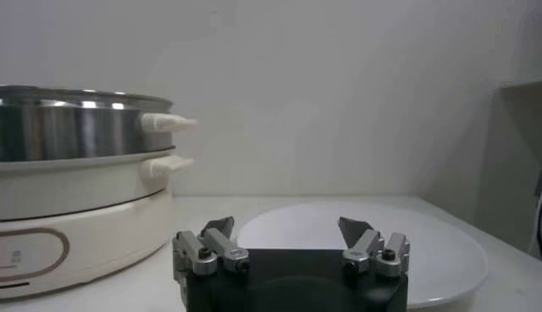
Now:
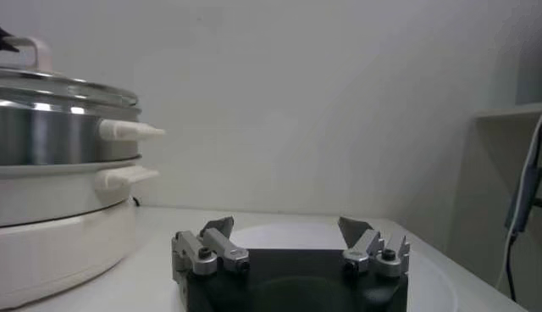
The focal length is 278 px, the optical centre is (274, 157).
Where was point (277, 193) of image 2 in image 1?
[300, 176]
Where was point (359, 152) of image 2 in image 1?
[380, 130]
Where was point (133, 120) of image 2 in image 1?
[168, 113]
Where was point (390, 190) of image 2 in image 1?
[413, 166]
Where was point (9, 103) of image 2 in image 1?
[63, 104]
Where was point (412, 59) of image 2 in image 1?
[430, 32]
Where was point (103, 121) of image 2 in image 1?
[144, 114]
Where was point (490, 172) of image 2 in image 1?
[517, 141]
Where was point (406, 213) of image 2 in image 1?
[430, 188]
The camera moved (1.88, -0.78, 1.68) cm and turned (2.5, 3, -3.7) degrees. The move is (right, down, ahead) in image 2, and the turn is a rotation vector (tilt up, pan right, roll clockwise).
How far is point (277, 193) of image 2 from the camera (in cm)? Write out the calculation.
In image 1: (300, 176)
Lens distortion: small
Corrected for the turn = (300, 176) rotated by (-2.5, -3, 3.7) degrees = (284, 189)
Disparity in x = 284 - 277 = 7 px, too small to triangulate
Depth ≈ 70.1 cm
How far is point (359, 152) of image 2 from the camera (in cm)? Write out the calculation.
In image 1: (380, 130)
Lens distortion: small
Corrected for the turn = (380, 130) rotated by (-2.5, -3, 3.7) degrees = (364, 149)
Disparity in x = 364 - 359 = 5 px, too small to triangulate
Depth ≈ 69.7 cm
